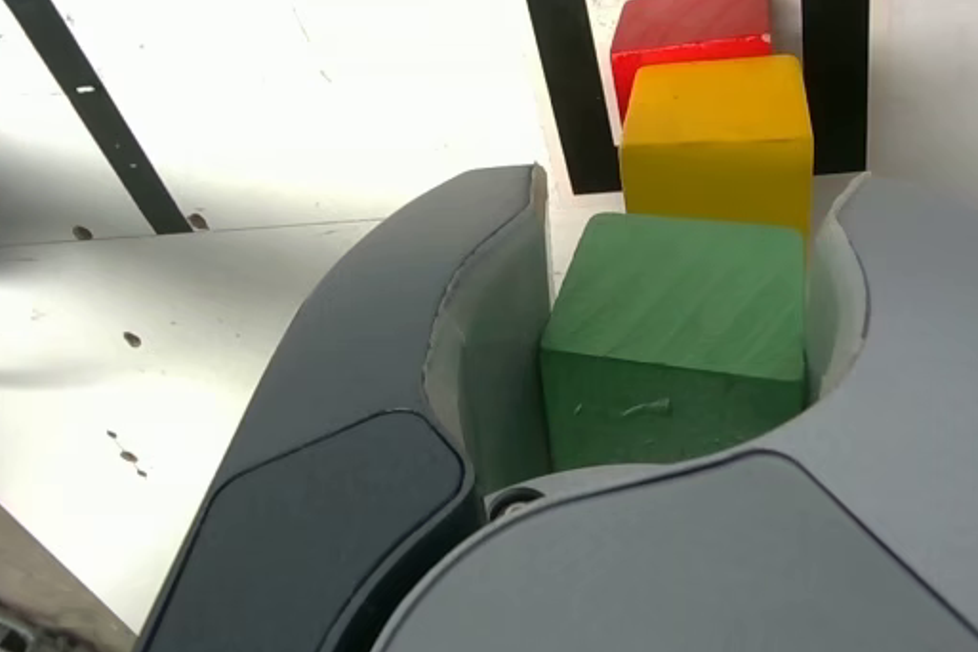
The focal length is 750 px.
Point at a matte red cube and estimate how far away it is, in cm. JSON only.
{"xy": [717, 21], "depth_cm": 19.3}
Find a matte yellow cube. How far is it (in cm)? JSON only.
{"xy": [717, 136], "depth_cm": 15.7}
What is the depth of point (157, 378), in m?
0.39
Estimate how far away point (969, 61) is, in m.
0.21
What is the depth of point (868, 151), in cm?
23.4
